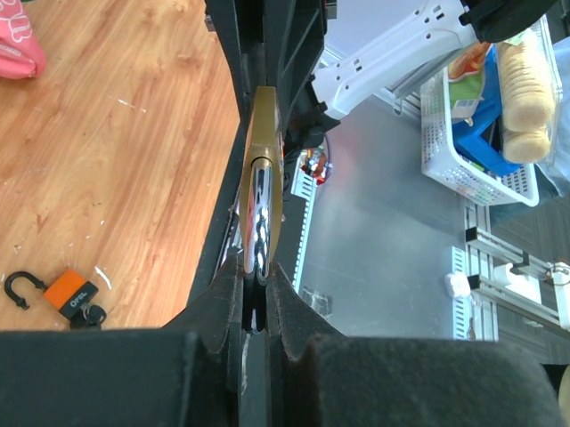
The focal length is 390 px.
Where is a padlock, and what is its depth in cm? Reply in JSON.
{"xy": [69, 294], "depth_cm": 43.4}
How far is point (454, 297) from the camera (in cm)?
73.9
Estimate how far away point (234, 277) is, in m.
0.116
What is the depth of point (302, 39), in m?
0.199
